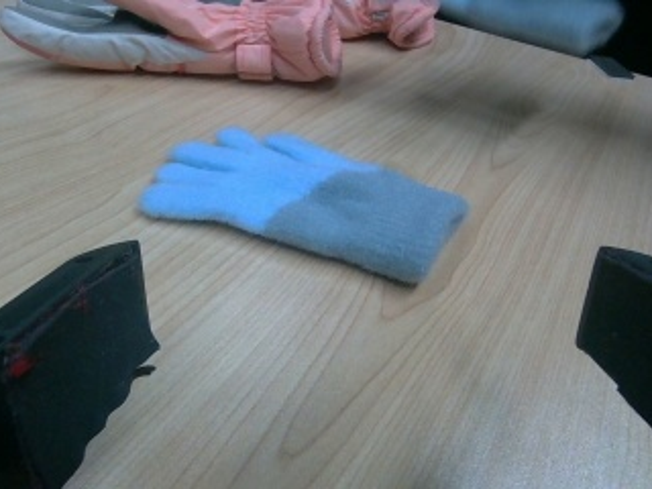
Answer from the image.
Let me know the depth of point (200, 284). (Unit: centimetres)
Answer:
16.2 centimetres
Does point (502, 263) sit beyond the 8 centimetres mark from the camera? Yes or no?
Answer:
yes
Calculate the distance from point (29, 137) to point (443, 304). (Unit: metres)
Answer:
0.217 metres
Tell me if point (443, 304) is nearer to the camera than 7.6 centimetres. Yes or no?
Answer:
no
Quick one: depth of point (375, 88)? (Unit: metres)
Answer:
0.307 metres
